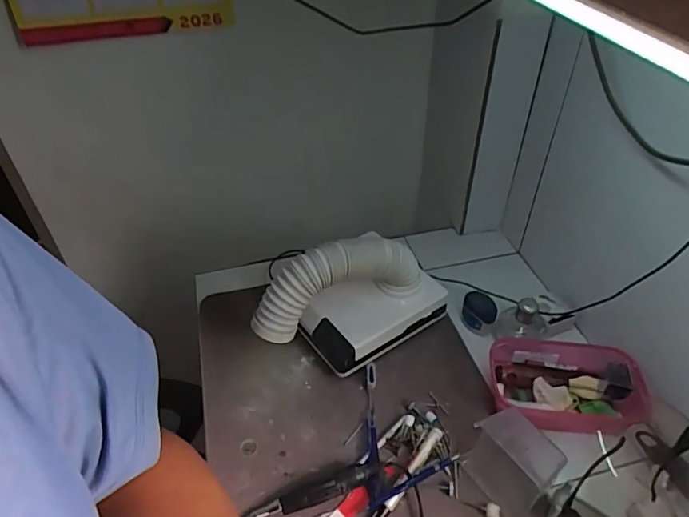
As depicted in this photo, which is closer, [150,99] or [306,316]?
[306,316]

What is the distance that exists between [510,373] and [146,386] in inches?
20.22

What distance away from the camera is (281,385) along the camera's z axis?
28.30 inches

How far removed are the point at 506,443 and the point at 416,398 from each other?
14.8cm

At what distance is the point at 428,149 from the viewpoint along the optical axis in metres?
0.933

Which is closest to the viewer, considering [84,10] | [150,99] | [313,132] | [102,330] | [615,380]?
[102,330]

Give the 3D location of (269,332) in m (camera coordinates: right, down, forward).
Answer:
(-0.101, 0.100, 0.669)

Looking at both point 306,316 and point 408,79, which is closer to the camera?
point 306,316

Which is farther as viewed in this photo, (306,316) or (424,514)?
(306,316)

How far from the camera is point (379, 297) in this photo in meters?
0.727

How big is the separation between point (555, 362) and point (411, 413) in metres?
0.220

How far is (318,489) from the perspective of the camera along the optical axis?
583mm

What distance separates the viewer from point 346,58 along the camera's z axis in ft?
2.600

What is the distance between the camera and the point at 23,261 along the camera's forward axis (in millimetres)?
250

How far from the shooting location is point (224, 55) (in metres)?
0.841

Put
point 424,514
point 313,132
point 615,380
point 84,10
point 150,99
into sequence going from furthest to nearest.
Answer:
point 313,132
point 150,99
point 84,10
point 615,380
point 424,514

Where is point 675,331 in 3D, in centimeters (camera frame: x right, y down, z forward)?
(40.1, 8.9, 60.0)

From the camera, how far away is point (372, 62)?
2.497 ft

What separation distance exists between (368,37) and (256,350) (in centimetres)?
48.9

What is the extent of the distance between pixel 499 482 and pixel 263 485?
0.969ft

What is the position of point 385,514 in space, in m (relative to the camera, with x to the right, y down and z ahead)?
(0.048, 0.299, 0.581)

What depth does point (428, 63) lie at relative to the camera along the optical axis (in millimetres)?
762

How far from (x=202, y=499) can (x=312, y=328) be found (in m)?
0.426
